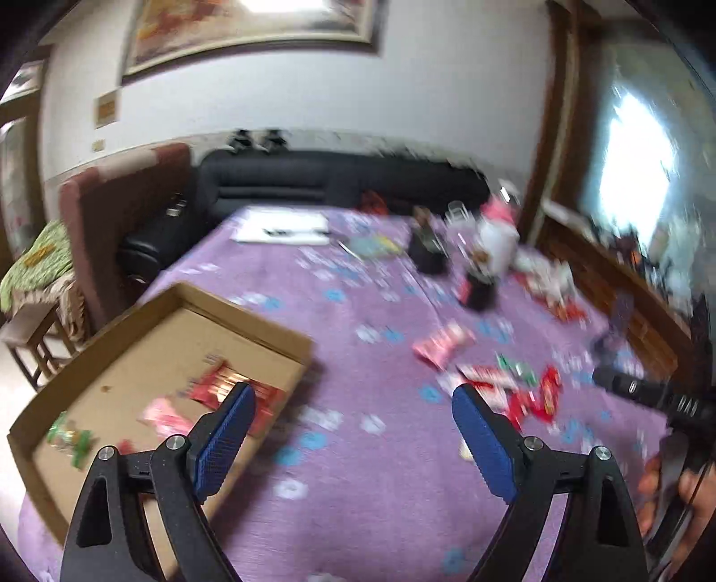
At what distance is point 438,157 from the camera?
1.517 m

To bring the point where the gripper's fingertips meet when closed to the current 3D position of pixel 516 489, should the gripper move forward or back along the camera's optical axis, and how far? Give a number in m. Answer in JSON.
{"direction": "back", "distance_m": 0.078}

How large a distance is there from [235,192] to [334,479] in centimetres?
152.5

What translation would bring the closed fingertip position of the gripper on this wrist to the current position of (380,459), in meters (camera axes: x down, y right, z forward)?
(0.093, 0.023, 0.077)

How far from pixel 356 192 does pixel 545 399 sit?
53.41 inches

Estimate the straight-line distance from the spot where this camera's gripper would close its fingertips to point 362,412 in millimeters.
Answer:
131

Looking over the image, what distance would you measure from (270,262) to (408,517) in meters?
0.412

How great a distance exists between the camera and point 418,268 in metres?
0.488

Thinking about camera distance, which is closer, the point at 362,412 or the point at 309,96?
the point at 362,412

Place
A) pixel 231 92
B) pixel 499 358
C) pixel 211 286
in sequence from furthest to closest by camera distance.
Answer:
pixel 231 92
pixel 211 286
pixel 499 358

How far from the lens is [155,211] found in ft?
3.775

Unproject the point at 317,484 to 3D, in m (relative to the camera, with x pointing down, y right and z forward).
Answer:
(0.137, -0.028, 0.182)

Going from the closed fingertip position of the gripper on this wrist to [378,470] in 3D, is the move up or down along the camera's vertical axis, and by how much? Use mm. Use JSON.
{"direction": "down", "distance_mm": 99}

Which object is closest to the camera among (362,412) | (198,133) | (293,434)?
(293,434)

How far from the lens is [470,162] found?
152.4cm

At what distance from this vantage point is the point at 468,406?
0.301ft

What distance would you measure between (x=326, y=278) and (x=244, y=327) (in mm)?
177

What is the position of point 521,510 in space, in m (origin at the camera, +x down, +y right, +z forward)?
(0.048, 0.040, 0.043)

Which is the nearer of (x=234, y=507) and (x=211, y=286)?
(x=234, y=507)

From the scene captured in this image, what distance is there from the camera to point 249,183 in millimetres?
1324

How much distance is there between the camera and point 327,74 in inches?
47.06

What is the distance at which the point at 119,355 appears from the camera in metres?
0.221

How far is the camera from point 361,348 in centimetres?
31.5

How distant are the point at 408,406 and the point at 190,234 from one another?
1381 millimetres

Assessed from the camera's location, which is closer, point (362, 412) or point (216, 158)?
point (362, 412)

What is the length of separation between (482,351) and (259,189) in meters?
1.405

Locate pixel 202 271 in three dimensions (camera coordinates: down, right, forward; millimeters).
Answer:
(-61, -242, 391)
